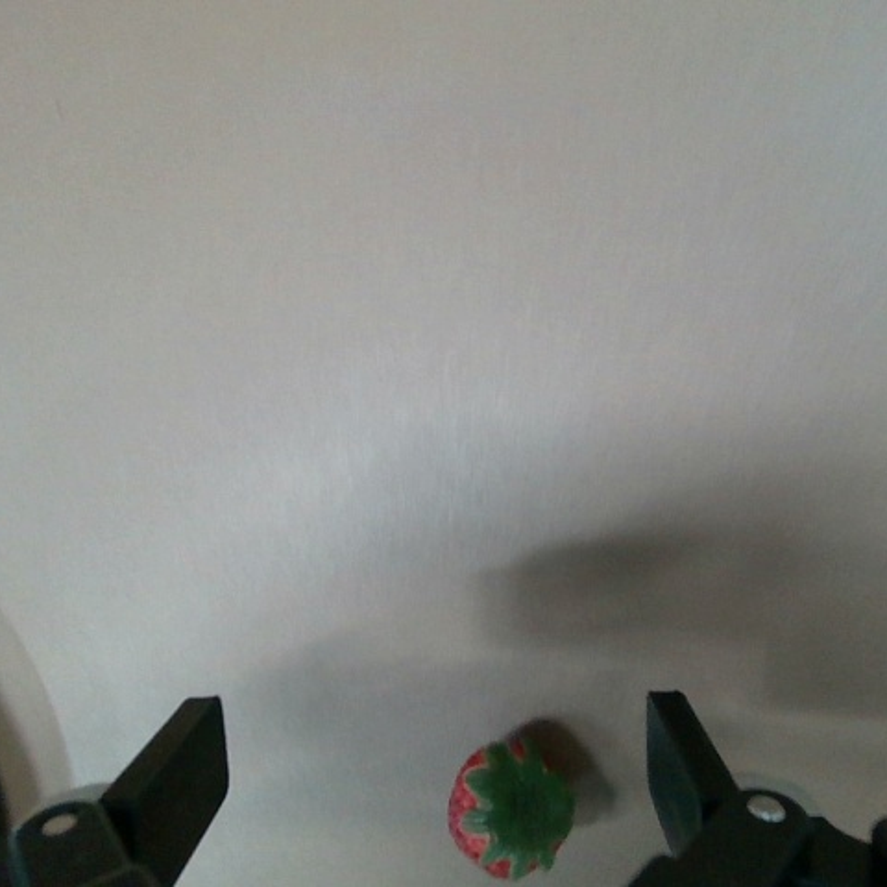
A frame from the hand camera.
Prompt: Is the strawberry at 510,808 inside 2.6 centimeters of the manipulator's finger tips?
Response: No

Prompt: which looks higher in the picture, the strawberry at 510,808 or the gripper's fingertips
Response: The gripper's fingertips

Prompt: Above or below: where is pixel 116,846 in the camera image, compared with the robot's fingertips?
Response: Below

